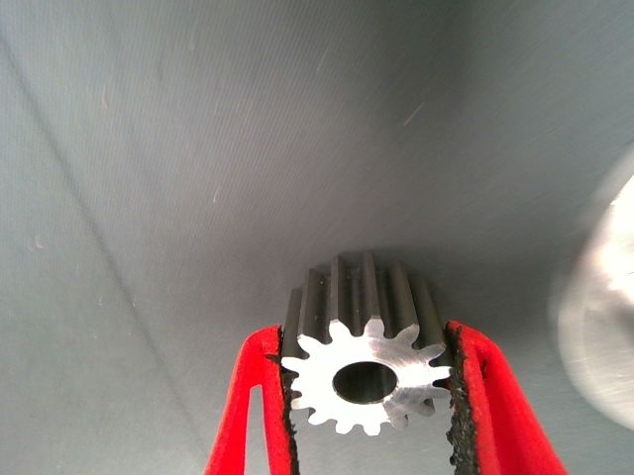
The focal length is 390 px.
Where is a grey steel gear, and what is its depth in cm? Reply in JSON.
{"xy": [364, 338], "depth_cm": 8.2}
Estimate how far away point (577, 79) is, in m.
0.077
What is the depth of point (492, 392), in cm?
7.6
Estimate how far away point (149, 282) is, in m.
0.112
